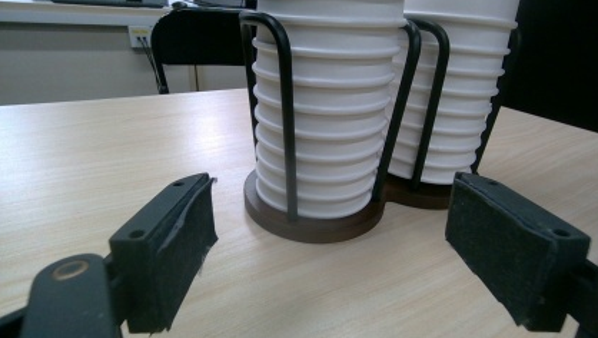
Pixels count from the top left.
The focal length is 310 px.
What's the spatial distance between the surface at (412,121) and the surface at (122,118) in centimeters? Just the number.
34.0

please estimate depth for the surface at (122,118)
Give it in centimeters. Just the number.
38.2

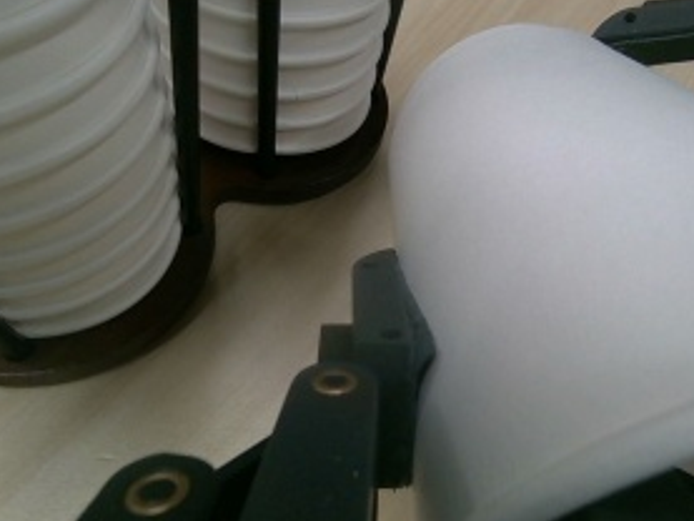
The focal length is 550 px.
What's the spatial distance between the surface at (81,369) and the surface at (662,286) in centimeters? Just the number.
16.1

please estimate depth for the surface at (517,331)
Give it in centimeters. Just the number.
6.9

